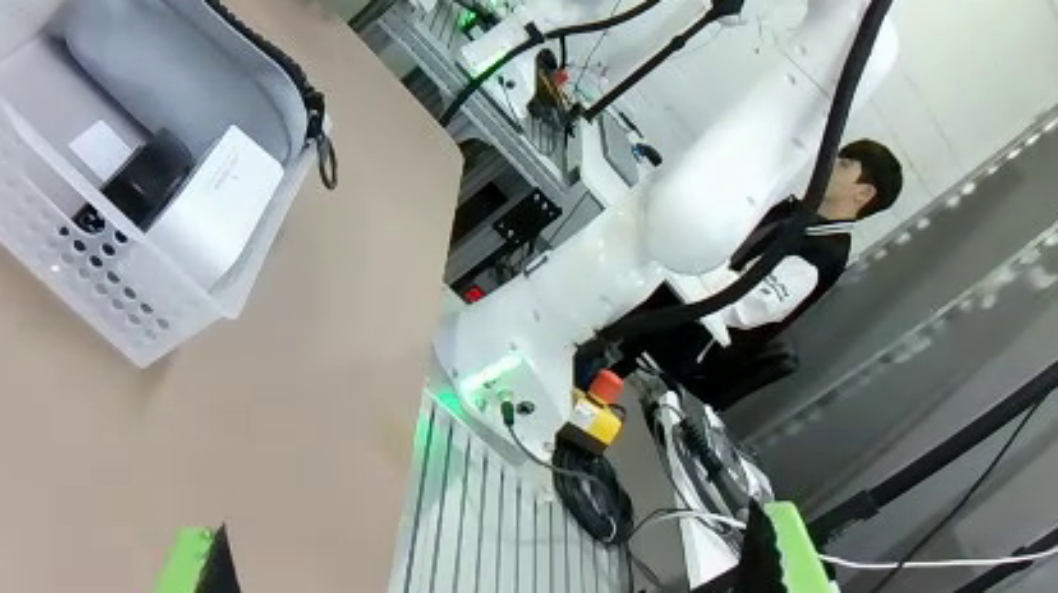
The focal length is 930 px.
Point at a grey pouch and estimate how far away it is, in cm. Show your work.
Position in the image: (144, 24)
Endpoints: (166, 129), (253, 32)
Apparent size = sqrt((253 - 166)^2 + (129 - 32)^2) = 130 px
Real size: about 9.0 cm
Depth = focal length * real size / apparent size = 930 * 9.0 / 130 = 64.4 cm
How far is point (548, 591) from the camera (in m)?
0.966
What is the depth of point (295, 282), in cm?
67.7
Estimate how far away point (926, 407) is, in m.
3.071
